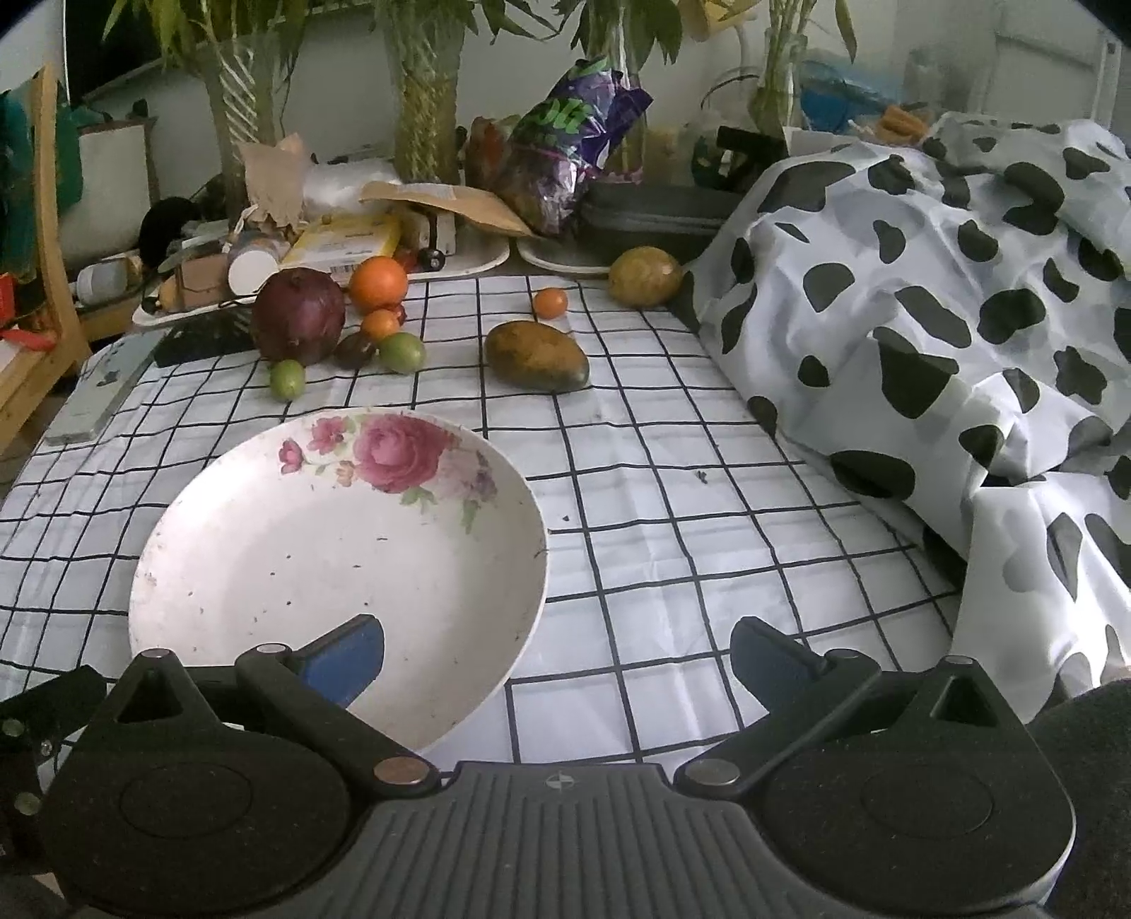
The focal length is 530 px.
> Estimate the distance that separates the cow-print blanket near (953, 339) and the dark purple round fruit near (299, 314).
Just about 47.9 centimetres.
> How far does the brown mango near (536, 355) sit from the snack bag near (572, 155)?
~28.3 centimetres
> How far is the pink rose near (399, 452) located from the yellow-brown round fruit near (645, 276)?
Estimated: 26.3 centimetres.
